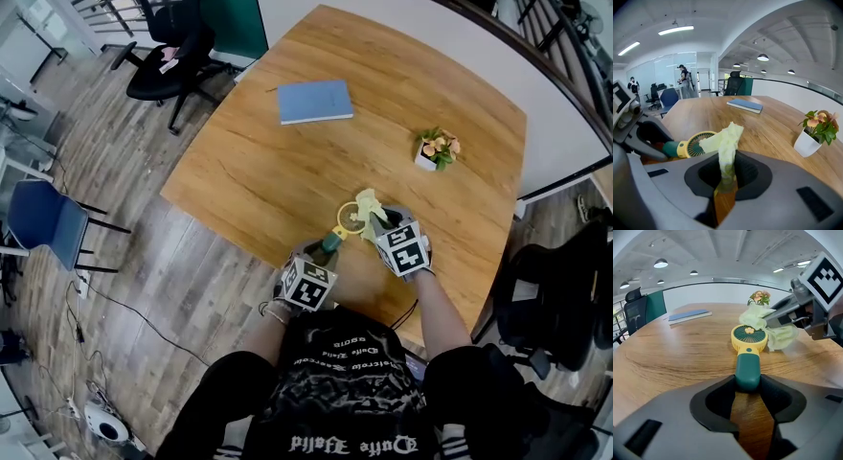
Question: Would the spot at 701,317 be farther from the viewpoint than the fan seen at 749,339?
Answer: Yes.

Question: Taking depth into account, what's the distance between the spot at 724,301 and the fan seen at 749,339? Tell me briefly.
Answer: Somewhere around 869 millimeters.

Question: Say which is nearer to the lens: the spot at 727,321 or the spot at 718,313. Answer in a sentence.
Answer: The spot at 727,321 is nearer.

